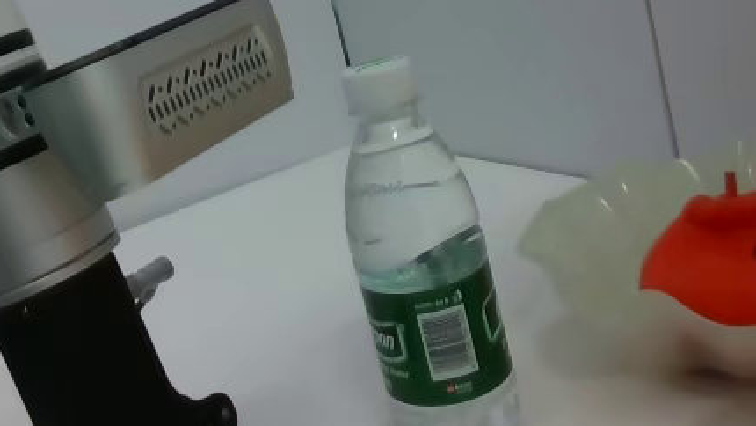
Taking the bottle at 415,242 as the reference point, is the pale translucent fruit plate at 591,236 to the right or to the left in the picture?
Right.

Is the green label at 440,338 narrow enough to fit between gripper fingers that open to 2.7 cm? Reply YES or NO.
NO.

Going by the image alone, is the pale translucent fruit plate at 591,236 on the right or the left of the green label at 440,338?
Right.

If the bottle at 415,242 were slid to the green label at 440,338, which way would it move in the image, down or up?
Down.

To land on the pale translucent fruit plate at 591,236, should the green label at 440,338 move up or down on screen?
Up.

